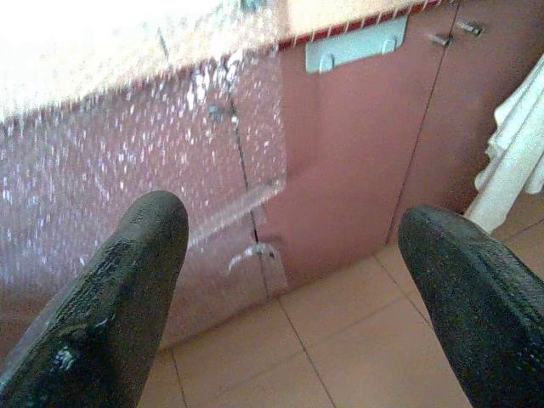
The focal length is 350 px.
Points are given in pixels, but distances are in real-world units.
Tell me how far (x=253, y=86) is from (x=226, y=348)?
677 millimetres

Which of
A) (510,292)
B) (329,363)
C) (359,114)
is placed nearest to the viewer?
(510,292)

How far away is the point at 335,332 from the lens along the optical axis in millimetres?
827

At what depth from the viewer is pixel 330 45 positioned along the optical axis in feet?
1.33

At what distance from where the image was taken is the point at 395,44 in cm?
45.0

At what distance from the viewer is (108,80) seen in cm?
26.7

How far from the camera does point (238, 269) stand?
2.154 feet

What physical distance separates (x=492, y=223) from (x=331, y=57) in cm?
57.8

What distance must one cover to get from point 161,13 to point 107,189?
0.18 m

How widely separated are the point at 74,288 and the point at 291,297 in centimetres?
84.3

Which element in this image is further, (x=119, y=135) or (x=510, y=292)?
(x=119, y=135)

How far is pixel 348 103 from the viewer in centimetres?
49.0

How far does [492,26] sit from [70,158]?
589mm

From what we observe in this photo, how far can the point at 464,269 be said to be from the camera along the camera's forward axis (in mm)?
72

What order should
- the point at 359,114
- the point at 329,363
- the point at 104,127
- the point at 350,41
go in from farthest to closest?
the point at 329,363 > the point at 359,114 > the point at 350,41 > the point at 104,127

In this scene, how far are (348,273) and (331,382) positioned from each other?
263mm

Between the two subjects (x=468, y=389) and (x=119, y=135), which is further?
(x=119, y=135)

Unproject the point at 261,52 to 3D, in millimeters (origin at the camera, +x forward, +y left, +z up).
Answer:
(304, 10, 135)

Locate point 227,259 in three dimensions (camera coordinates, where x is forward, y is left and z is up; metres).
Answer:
(0.611, 0.081, -0.098)

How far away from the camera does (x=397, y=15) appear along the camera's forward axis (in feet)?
1.22

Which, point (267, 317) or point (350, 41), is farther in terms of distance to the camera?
point (267, 317)

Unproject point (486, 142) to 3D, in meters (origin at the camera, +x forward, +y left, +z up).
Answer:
(0.764, -0.479, 0.140)

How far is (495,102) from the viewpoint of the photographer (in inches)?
26.17
